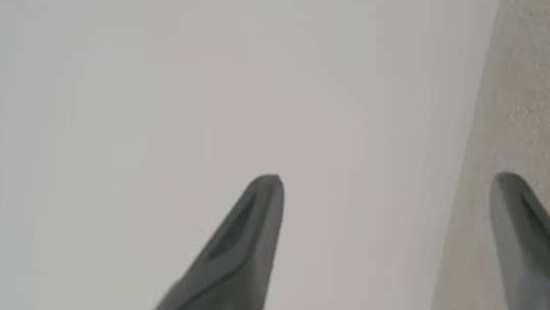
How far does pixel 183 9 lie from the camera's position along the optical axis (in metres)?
0.548

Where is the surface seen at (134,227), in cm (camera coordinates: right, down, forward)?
(-16.5, 8.5, 66.8)

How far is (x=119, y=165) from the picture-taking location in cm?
63.3

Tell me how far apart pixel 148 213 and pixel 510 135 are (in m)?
0.464

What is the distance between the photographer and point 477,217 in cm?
41.0

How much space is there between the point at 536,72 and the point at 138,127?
452mm

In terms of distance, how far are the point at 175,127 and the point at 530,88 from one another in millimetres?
419

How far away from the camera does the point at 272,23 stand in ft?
1.808

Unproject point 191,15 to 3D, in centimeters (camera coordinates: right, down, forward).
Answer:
(-8.7, -14.6, 55.1)

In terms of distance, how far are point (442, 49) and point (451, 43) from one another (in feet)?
0.042

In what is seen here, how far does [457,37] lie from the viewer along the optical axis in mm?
547

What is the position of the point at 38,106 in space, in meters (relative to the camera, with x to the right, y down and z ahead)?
(-0.250, -0.054, 0.600)

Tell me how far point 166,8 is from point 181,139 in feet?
0.492

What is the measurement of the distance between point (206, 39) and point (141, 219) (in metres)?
0.240

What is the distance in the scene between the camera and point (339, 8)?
542 millimetres

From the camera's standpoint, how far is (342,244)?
676 millimetres

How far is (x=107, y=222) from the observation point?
0.663m

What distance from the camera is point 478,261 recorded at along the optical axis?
40.4 cm
